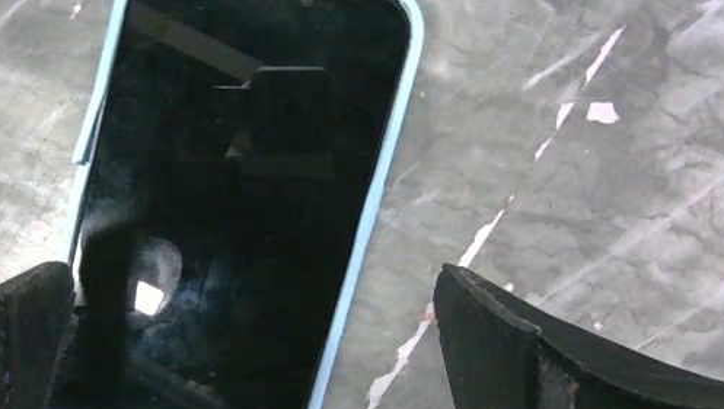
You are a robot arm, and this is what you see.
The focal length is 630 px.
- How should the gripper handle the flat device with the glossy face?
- It should grip the device gently by its opposite side edges and avoid pressing on the glossy face.
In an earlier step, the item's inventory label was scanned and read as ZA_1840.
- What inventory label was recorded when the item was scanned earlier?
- ZA_1840
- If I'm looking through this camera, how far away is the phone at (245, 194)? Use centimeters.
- 15.8 cm
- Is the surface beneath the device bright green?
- No, it is grey.
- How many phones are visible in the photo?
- One phone.
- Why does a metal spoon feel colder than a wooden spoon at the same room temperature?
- Metal conducts heat away from the hand faster than wood does.
